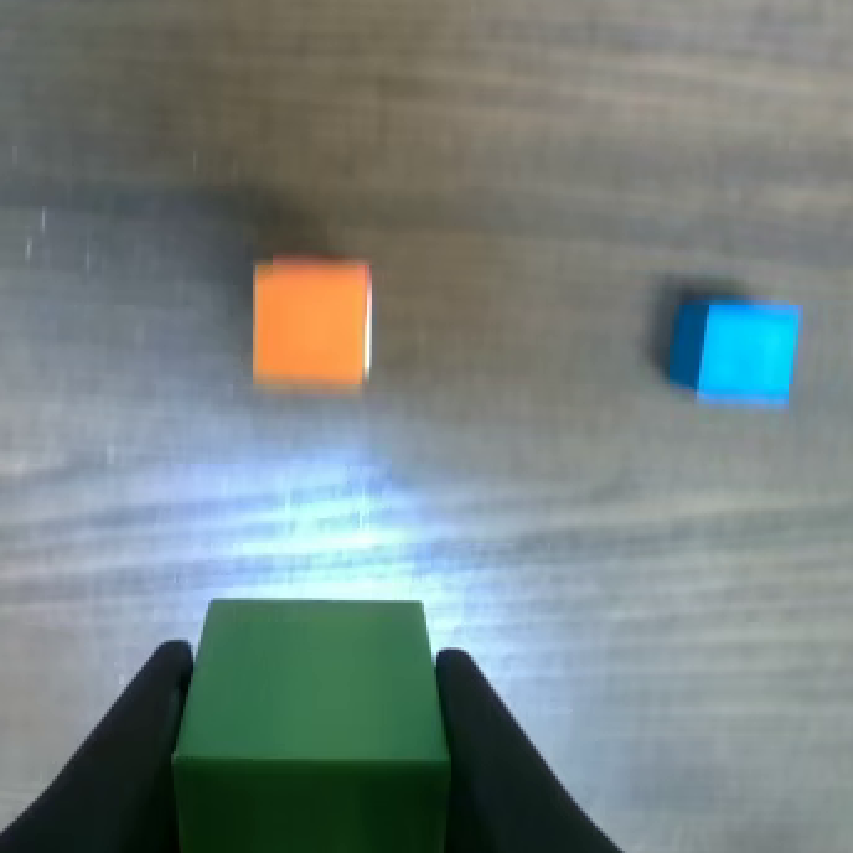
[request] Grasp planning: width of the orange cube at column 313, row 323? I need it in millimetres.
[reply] It measures about 30 mm.
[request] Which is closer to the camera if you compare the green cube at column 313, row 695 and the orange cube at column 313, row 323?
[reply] The green cube, by the look of it.
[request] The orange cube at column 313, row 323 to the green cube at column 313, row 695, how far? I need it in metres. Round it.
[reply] Just about 0.14 m.
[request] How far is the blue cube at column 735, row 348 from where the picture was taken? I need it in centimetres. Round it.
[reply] It's 23 cm away.
